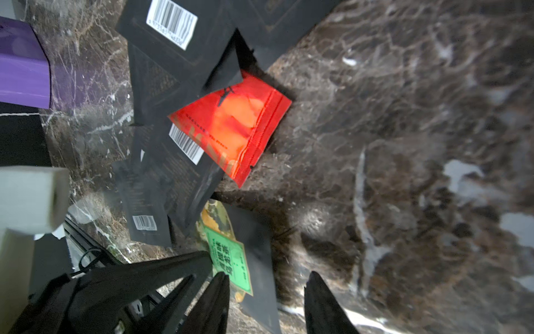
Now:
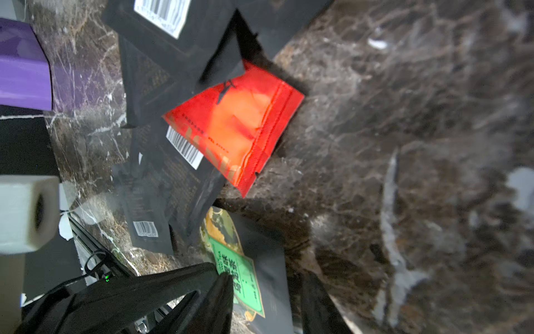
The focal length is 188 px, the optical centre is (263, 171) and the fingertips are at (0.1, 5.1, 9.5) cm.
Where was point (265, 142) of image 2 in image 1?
[258, 140]
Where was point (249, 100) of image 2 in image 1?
[245, 104]
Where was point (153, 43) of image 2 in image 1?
[163, 52]
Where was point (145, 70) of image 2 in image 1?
[153, 75]
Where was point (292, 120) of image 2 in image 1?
[282, 122]
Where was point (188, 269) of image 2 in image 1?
[184, 256]
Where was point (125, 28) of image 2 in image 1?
[136, 38]
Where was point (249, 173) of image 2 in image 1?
[245, 167]
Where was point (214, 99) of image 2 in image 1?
[215, 102]
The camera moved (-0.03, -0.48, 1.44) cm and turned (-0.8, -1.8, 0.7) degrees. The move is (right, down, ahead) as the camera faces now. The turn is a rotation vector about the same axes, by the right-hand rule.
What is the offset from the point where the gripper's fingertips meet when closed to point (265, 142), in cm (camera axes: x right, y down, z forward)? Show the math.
In image 1: (258, 140)
Lens distortion: small
Without the rotation = (258, 140) rotated by (0.8, 1.8, -0.7) degrees = (264, 137)
Shift in y = 137 − 142 = -5 px, too small to triangulate
Depth by eye ≈ 8.4 cm
Right of the camera = (x − centre x) × depth / focal length = (265 − 263) × 8.4 / 188 = 0.1 cm
Down from the camera = (y − centre y) × depth / focal length = (142 − 171) × 8.4 / 188 = -1.3 cm
Offset = (right, down, depth) − fingertips = (0.1, -1.3, 8.4) − (0.1, 5.1, 9.5) = (0.0, -6.4, -1.1) cm
Between the fingers? no
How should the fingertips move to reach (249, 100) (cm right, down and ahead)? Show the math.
In image 1: (245, 104)
Lens distortion: small
Without the rotation = (245, 104) rotated by (0.8, 1.8, -0.7) degrees = (250, 101)
Shift in x = 250 − 249 = 1 px, too small to triangulate
Depth by eye ≈ 8.3 cm
Right of the camera ≈ -0.7 cm
Down from the camera ≈ -2.9 cm
Offset = (right, down, depth) − fingertips = (-0.7, -2.9, 8.3) − (0.1, 5.1, 9.5) = (-0.8, -8.0, -1.2) cm
Between the fingers? no
